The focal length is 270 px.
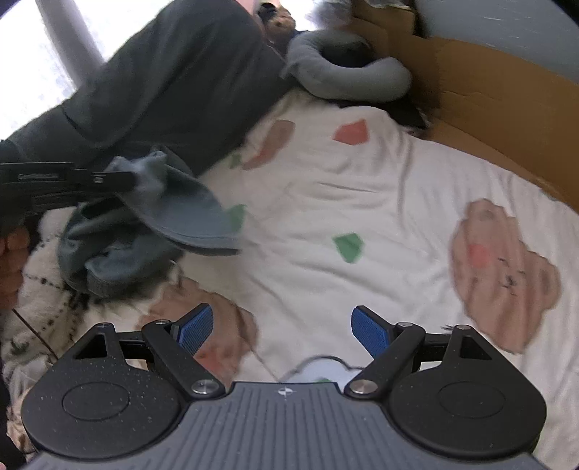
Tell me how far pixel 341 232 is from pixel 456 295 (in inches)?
7.53

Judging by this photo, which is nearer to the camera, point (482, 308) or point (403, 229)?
point (482, 308)

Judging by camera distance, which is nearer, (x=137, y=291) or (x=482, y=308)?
(x=482, y=308)

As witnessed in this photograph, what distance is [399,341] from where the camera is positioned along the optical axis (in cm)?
8.3

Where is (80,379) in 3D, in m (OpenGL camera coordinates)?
(-0.055, -0.036, -0.049)

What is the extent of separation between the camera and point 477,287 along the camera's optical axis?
0.28 meters

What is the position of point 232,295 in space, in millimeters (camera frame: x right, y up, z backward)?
(-82, -74, -386)

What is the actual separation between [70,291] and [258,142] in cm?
55.7

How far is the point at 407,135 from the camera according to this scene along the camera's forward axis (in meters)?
0.50

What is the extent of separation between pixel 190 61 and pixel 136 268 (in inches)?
18.97

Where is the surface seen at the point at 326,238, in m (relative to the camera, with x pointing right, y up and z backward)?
(0.057, 0.009, -0.401)

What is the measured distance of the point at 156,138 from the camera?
55.2 cm

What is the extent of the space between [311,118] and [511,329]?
1.802ft

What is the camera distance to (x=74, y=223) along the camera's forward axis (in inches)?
16.98

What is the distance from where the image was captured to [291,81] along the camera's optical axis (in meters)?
0.59

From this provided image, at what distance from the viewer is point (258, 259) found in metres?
0.41

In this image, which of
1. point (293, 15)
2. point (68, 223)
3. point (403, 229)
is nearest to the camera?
point (403, 229)

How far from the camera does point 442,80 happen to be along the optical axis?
47.4cm

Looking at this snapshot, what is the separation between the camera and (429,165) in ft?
1.41

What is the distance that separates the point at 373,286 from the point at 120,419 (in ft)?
1.06

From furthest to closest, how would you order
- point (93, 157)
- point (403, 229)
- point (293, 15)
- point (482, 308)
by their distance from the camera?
point (293, 15) → point (93, 157) → point (403, 229) → point (482, 308)

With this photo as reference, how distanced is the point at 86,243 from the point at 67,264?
0.06m
